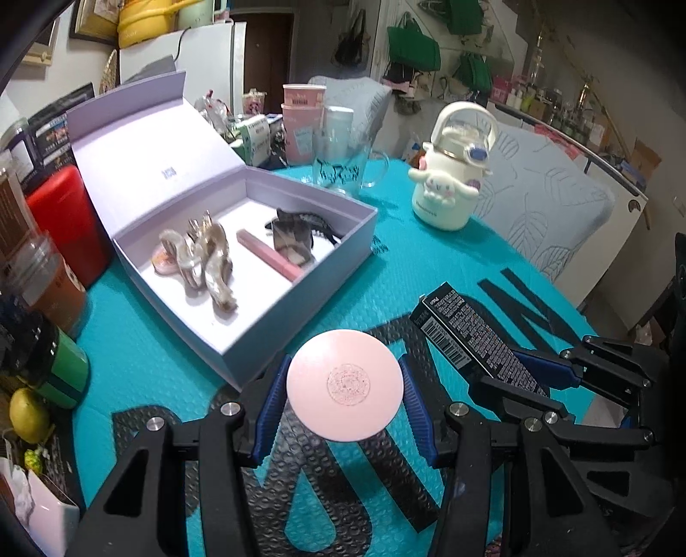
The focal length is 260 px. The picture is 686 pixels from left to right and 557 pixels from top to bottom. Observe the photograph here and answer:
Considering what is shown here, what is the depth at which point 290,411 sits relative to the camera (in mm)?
182

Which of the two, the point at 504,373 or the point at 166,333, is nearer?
the point at 504,373

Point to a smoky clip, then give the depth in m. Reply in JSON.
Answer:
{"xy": [292, 238], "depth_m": 0.283}

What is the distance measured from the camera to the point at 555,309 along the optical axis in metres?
0.281

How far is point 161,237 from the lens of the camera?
0.779 feet

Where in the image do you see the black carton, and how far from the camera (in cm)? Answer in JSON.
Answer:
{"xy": [476, 339], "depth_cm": 12.4}

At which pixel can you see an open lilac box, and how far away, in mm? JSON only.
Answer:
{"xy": [257, 274], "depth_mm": 272}

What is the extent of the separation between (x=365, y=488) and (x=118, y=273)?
365 millimetres

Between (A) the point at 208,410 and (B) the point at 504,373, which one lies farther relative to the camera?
(A) the point at 208,410

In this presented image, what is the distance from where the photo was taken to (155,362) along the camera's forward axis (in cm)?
18.8

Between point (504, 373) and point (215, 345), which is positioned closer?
point (504, 373)

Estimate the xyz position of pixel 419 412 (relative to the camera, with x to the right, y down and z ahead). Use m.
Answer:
(0.027, 0.043, 0.083)

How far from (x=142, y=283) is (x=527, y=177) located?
2.186ft

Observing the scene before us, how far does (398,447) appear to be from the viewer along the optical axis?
0.555ft

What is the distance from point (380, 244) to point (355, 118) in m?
0.529

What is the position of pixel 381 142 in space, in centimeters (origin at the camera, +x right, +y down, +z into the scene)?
(33.7, -124.1, 194.7)

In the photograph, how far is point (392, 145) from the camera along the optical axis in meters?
2.005

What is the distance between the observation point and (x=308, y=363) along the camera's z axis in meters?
0.106

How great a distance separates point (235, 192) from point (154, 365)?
273mm

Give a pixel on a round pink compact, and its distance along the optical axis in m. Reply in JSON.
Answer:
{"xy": [345, 384], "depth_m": 0.102}

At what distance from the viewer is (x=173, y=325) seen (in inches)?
7.88
